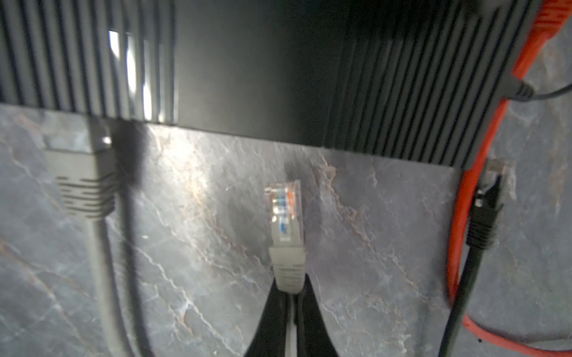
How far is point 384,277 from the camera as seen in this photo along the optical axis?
0.113 metres

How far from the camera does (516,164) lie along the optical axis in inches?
4.03

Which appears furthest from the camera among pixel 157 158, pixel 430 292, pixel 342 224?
pixel 430 292

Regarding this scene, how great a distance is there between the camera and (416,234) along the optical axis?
10.7cm

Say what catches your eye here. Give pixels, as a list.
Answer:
- clear-tipped plug (284, 216)

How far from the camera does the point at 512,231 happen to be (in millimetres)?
117

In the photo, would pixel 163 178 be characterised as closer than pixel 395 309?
Yes

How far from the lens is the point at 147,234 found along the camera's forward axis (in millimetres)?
85

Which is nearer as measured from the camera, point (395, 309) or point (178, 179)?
point (178, 179)

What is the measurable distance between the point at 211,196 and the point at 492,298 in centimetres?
18.8

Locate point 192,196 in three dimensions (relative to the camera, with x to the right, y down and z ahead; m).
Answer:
(-0.040, 0.010, 0.083)

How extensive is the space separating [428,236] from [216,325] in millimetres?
121

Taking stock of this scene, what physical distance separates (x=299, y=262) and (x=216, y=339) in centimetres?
7.7

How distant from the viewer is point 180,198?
8.2 cm

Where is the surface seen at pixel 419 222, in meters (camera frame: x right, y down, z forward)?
(0.068, 0.025, 0.104)

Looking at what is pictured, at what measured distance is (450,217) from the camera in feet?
0.350

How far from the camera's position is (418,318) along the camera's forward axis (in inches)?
5.05

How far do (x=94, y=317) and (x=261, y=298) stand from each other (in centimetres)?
7.7
